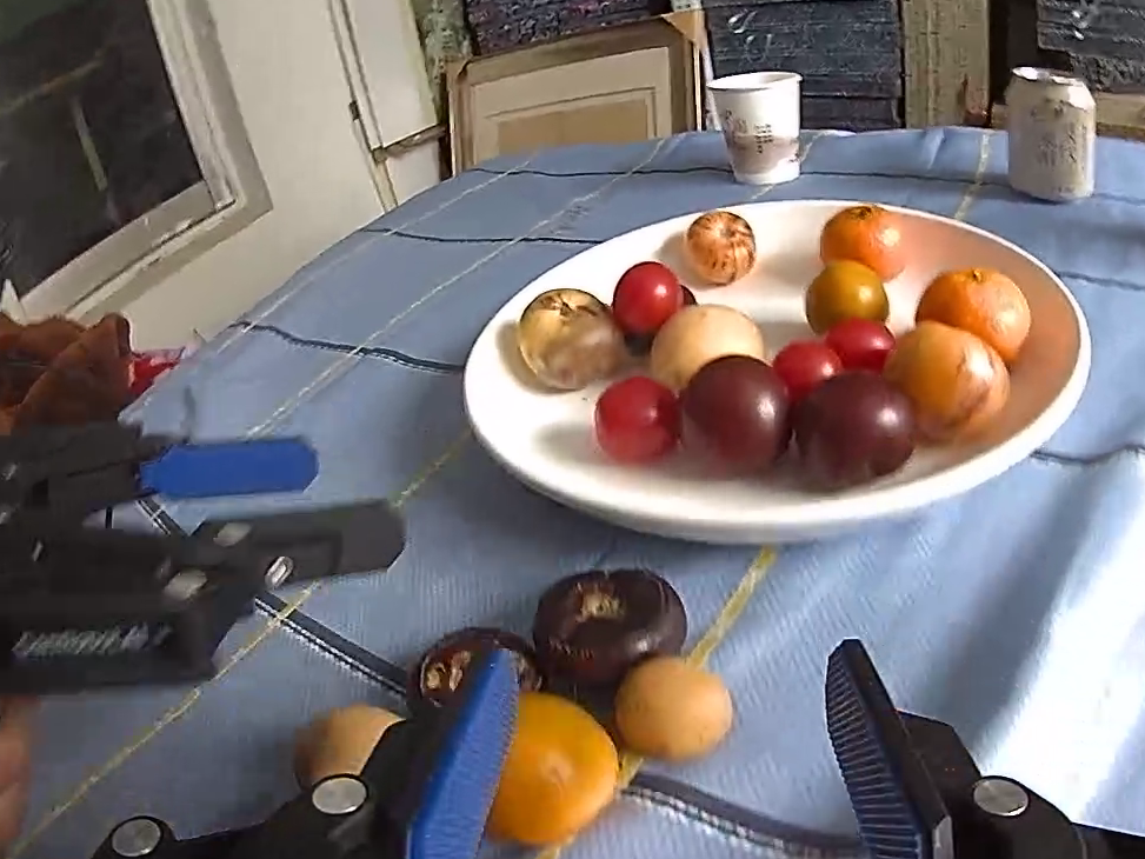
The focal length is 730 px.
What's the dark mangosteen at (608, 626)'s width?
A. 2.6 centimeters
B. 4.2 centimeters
B.
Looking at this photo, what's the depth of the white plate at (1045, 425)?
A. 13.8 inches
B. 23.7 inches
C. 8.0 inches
C.
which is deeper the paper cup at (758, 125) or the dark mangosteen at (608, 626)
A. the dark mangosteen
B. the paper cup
B.
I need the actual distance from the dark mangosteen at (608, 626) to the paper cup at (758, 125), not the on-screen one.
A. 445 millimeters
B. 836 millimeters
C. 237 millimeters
A.
